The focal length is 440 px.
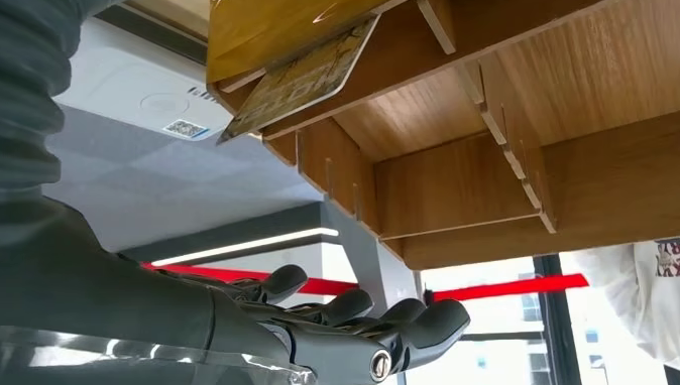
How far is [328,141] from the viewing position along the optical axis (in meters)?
0.253

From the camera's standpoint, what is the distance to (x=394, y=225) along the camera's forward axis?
268 millimetres

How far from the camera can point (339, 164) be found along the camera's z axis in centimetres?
25.9

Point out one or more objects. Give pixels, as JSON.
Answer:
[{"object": "yellowish card", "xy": [301, 78]}]

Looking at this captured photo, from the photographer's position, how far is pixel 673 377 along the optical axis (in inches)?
101.76
